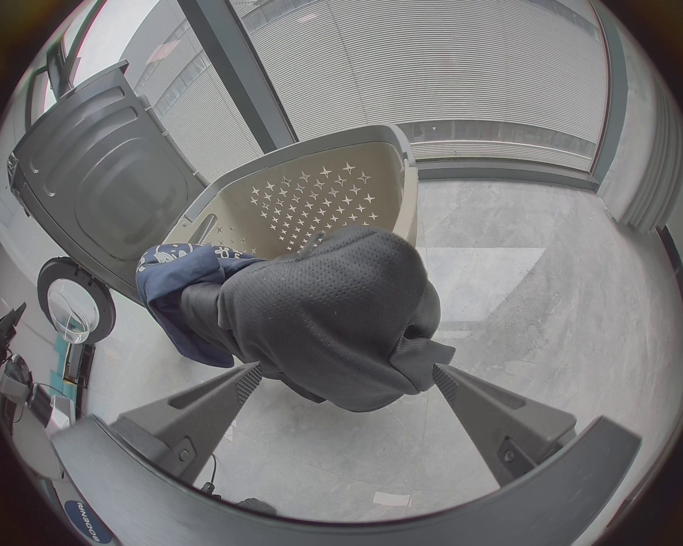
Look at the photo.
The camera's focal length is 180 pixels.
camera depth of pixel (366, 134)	8 in.
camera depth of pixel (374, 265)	3 in.
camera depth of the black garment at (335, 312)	3 in.
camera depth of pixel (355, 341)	3 in.
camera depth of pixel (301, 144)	10 in.
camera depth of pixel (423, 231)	21 in.
